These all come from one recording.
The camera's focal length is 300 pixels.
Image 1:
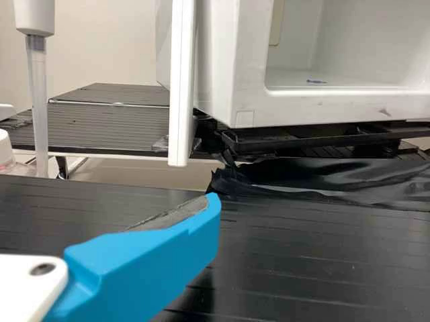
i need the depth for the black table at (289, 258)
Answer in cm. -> 19.5 centimetres
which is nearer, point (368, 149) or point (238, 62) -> Point (238, 62)
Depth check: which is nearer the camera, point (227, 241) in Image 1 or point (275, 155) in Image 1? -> Point (227, 241) in Image 1
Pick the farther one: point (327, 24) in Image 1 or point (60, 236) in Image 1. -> Point (327, 24) in Image 1
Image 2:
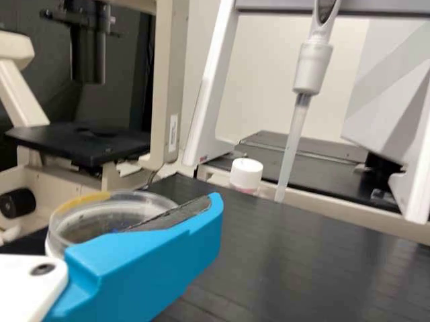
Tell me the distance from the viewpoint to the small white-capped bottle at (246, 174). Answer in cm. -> 37.6 centimetres
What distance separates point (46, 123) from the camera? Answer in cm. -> 51.8 centimetres
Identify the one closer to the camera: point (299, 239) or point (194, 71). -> Point (299, 239)
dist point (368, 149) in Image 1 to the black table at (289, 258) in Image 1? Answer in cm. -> 24.1 centimetres
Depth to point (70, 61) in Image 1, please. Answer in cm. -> 104.8 centimetres
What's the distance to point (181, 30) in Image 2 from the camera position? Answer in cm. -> 38.2 centimetres
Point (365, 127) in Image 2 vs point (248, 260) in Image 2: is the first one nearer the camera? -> No
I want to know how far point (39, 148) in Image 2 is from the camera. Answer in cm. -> 40.2 centimetres
